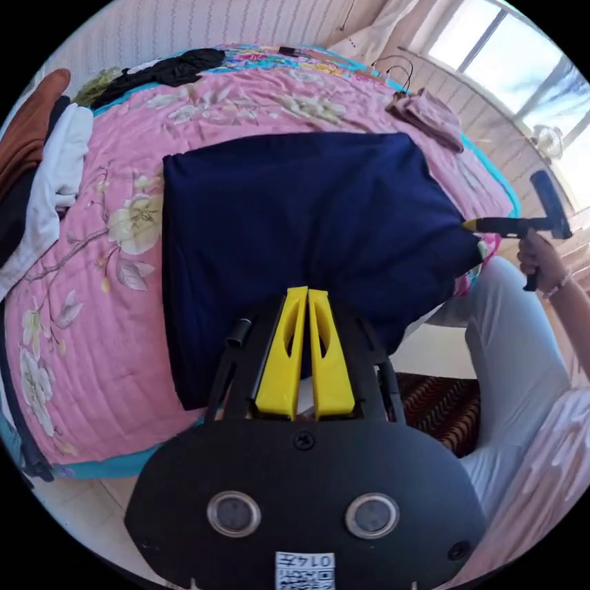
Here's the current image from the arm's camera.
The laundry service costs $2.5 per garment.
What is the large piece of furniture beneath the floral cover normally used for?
Sleeping or resting

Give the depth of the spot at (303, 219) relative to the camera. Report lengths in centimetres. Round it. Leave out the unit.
21

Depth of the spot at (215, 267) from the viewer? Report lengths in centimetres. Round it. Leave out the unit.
18

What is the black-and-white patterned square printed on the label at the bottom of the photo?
It is a QR code.

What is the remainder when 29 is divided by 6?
The remainder is 5.

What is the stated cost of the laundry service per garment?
The stated cost is $2.5 per garment.

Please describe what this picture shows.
The picture shows a gripper with yellow jaws in front of a dark navy cloth item spread on a bed with a pink floral cover, with other clothing nearby and a person at the right holding a device.

